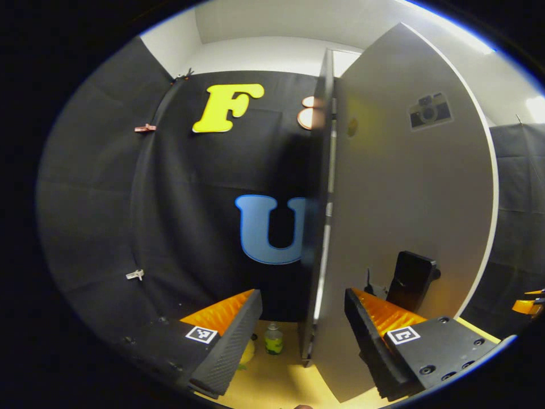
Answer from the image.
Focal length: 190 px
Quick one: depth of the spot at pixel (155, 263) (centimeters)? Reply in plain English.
67.6 cm from the camera.
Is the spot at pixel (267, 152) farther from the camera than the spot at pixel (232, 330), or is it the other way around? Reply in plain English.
The spot at pixel (267, 152) sits farther back.
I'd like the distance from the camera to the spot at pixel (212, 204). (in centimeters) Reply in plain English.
68.9 cm or so.
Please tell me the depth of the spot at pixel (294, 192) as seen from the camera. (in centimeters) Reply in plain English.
68.9 cm from the camera.
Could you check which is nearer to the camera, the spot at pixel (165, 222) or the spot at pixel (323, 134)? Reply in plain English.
The spot at pixel (323, 134) is closer to the camera.
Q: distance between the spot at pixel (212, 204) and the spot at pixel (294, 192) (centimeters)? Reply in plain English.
Looks like 32.8 cm.
